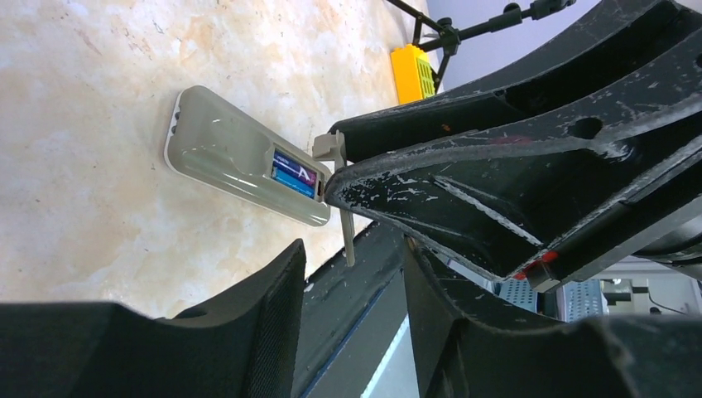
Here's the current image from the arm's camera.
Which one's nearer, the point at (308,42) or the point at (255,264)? It's the point at (255,264).
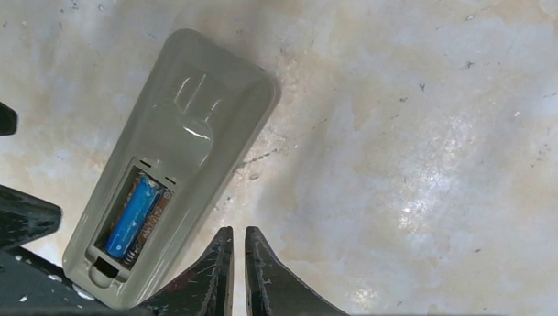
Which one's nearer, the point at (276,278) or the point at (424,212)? It's the point at (276,278).
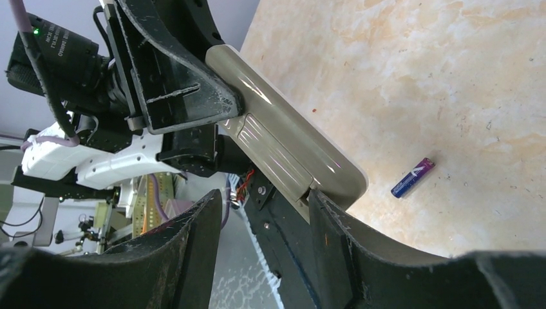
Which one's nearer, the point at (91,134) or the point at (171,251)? It's the point at (171,251).
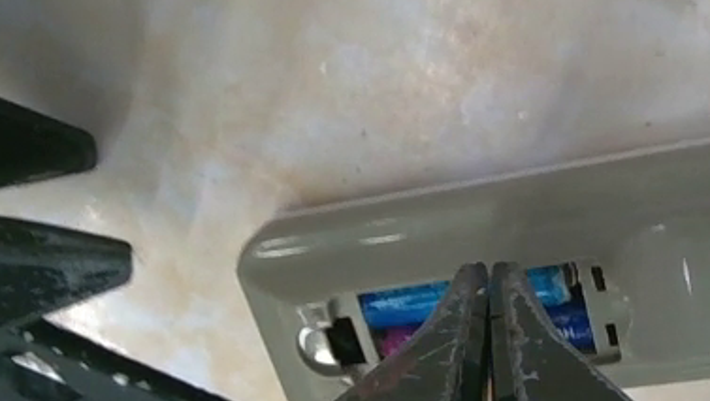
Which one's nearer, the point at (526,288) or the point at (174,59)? It's the point at (526,288).
